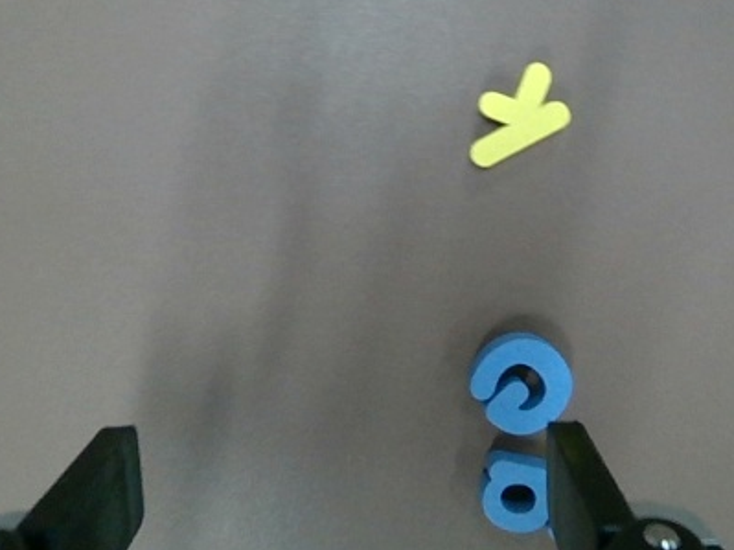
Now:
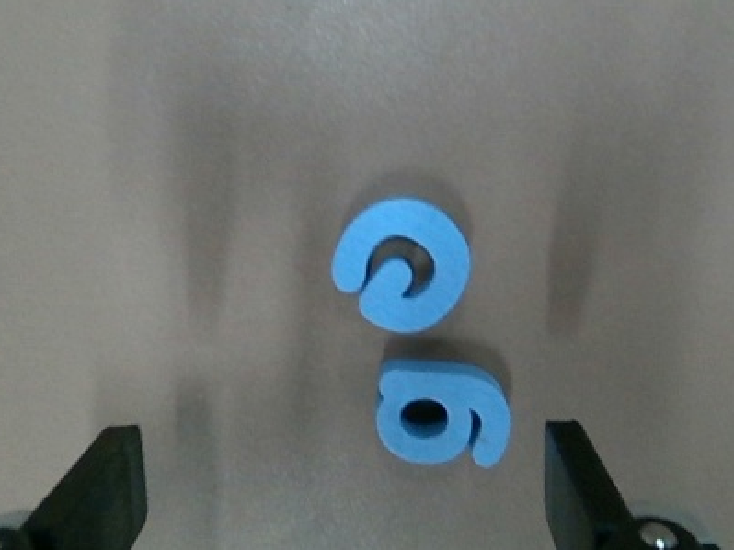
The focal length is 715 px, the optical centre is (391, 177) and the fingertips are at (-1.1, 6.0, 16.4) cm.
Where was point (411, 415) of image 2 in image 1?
[508, 494]
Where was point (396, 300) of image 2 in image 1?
[513, 410]
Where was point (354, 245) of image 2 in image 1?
[491, 366]
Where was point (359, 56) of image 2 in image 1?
[515, 228]
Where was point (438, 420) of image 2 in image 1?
[526, 500]
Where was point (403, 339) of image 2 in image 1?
[511, 438]
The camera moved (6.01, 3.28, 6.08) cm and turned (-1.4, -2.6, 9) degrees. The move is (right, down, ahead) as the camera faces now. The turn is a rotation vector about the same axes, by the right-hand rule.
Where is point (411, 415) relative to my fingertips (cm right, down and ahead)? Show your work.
Same point in image 1: (508, 494)
Lens distortion: small
Corrected for the turn = (508, 494) rotated by (1.4, 2.6, -9) degrees = (587, 452)
Shift in x = 587 - 411 = 176 px
Pixels from centre = 587 - 391 = 196 px
Depth = (focal length × move right - pixels from centre × move ahead) / shift = (715 × 6.01 - 196 × 6.08) / 176 = (4297.15 - 1191.68) / 176 = 3105.47 / 176 = 17.6 cm
Right of the camera = (x - centre x) × depth / focal length = (411 - 391) × 17.6 / 715 = 0.5 cm
Down from the camera = (y - centre y) × depth / focal length = (415 - 177) × 17.6 / 715 = 5.9 cm
From the fingertips = (right, down, depth) - fingertips = (0.5, 5.9, 17.6) - (-1.1, 6.0, 16.4) = (1.6, -0.1, 1.2) cm
Would the fingertips close on that exact spot? maybe
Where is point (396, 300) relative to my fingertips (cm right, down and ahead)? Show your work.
Same point in image 1: (513, 410)
Lens distortion: small
Corrected for the turn = (513, 410) rotated by (1.4, 2.6, -9) degrees = (579, 369)
Shift in x = 579 - 396 = 183 px
Pixels from centre = 579 - 391 = 188 px
Depth = (focal length × move right - pixels from centre × move ahead) / shift = (715 × 6.01 - 188 × 6.08) / 183 = (4297.15 - 1143.04) / 183 = 3154.11 / 183 = 17.2 cm
Right of the camera = (x - centre x) × depth / focal length = (396 - 391) × 17.2 / 715 = 0.1 cm
Down from the camera = (y - centre y) × depth / focal length = (300 - 177) × 17.2 / 715 = 3.0 cm
From the fingertips = (right, down, depth) - fingertips = (0.1, 3.0, 17.2) - (-1.1, 6.0, 16.4) = (1.2, -3.0, 0.8) cm
Would the fingertips close on that exact spot? no
